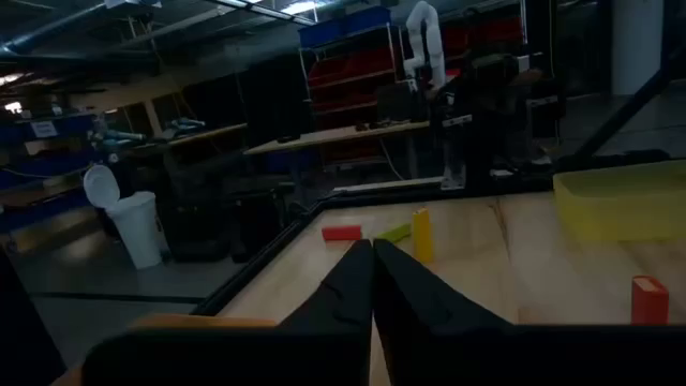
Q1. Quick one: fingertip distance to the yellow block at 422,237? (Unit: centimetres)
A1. 40.7 centimetres.

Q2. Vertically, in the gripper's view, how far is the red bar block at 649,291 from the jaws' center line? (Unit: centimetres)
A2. 9.7 centimetres down.

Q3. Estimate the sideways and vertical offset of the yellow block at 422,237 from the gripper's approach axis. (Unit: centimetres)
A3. 10.0 centimetres to the right, 17.2 centimetres down.

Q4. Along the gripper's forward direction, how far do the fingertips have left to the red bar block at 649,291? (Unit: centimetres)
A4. 11.9 centimetres.

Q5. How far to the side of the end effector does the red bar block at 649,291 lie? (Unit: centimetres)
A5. 21.4 centimetres to the right.

